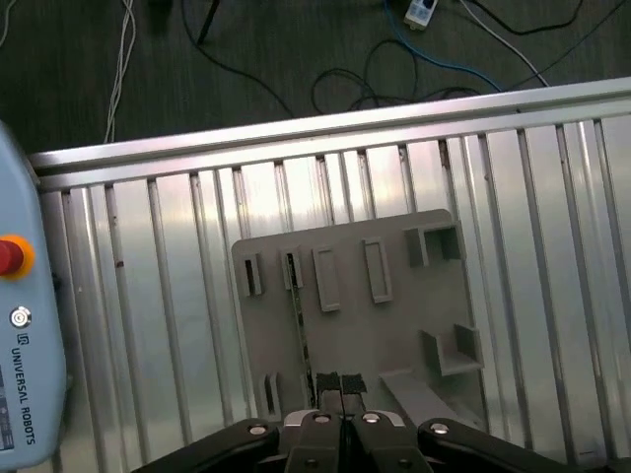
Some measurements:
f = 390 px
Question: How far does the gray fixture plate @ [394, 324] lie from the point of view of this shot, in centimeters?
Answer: 35.9cm

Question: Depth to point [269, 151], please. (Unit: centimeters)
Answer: 36.7cm

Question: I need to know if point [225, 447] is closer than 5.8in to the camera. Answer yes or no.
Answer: Yes

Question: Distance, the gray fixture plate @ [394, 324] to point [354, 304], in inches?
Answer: 1.6in

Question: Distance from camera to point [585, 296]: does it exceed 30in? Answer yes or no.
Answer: No

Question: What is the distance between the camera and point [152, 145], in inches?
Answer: 14.2in

